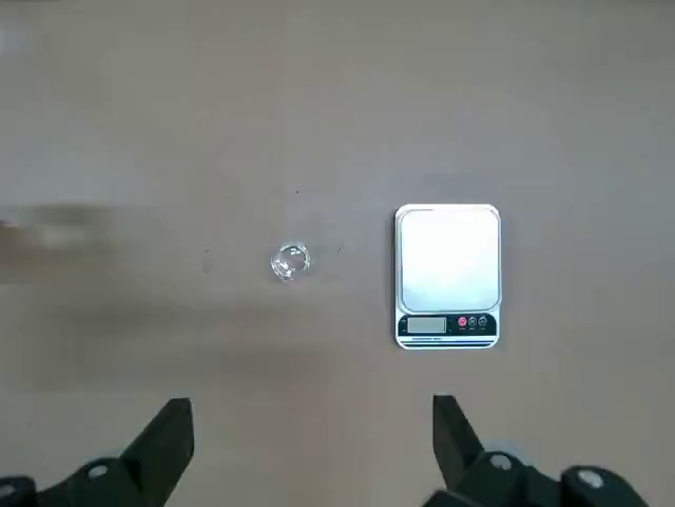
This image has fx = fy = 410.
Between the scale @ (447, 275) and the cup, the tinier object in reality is the cup.
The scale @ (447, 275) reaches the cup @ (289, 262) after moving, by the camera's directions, 22 centimeters left, 2 centimeters up and 3 centimeters forward.
